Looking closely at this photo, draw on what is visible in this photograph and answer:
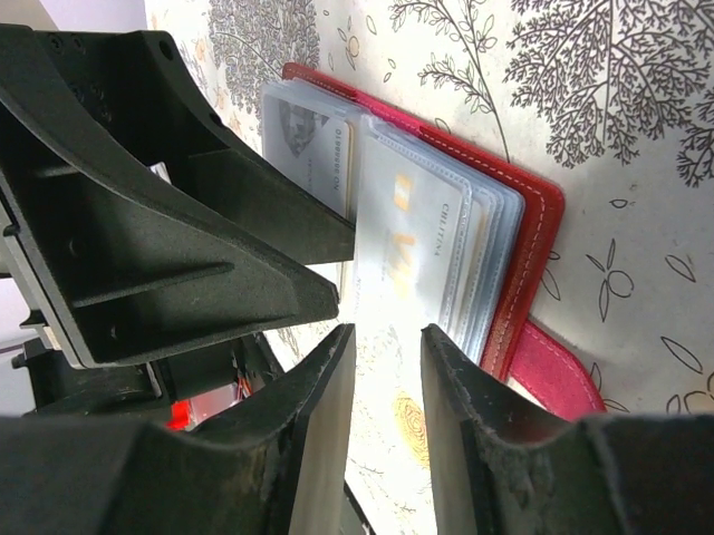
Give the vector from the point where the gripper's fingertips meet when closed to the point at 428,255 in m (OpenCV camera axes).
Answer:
(0.014, -0.024, 0.005)

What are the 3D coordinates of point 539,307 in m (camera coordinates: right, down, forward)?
(0.052, 0.011, 0.135)

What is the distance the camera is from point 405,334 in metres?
0.19

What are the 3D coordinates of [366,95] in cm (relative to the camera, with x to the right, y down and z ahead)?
(0.4, -6.5, 18.3)

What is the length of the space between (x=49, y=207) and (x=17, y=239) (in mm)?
12

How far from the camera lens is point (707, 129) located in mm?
88

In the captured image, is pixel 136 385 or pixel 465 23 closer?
pixel 465 23

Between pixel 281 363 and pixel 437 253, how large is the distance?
9.60 inches

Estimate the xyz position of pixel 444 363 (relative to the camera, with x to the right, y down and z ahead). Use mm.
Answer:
(19, 21, 105)

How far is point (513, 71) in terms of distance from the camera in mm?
124

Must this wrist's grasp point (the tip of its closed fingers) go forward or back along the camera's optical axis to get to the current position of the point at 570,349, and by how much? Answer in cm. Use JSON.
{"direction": "back", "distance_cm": 2.0}

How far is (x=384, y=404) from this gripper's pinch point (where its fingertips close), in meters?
0.10

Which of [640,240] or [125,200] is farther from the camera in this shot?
[125,200]

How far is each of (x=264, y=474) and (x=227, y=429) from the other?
26 mm

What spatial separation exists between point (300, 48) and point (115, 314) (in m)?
0.14

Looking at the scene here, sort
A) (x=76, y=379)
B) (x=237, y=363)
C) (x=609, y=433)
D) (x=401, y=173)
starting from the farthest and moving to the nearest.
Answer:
1. (x=237, y=363)
2. (x=76, y=379)
3. (x=401, y=173)
4. (x=609, y=433)

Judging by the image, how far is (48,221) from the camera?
144mm

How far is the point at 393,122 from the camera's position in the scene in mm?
170

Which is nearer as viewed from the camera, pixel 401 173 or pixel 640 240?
pixel 640 240

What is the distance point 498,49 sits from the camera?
127mm

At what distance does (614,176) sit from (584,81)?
23 mm

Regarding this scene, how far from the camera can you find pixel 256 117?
28.8cm

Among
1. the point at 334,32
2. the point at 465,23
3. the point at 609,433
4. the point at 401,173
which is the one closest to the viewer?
the point at 609,433

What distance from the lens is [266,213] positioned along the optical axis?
0.659 feet

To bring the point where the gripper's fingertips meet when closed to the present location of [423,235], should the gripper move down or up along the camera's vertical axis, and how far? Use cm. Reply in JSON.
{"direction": "up", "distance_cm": 3.0}

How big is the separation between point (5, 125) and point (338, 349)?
10.8cm

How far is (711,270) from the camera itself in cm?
9.3
